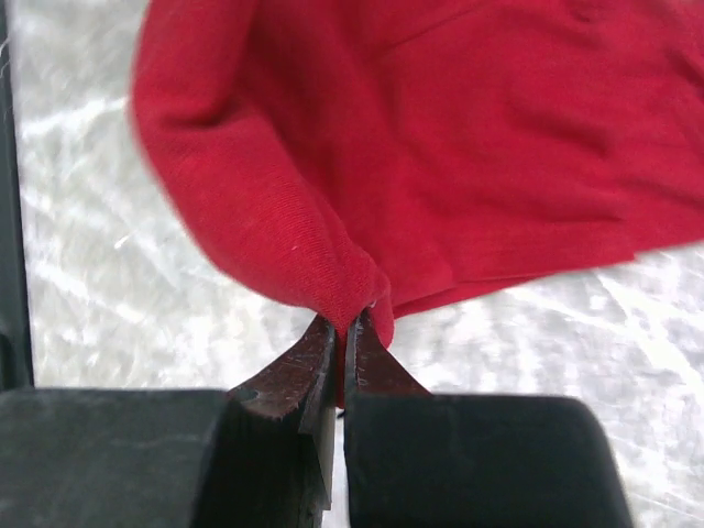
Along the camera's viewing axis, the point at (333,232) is 5.6 in out.
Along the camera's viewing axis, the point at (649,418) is 10.6 in out.
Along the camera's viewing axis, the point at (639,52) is 9.4 in out.
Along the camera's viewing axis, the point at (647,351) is 10.4 in out.
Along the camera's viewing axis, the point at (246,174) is 5.2 in out.
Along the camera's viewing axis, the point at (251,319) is 11.5 in out.
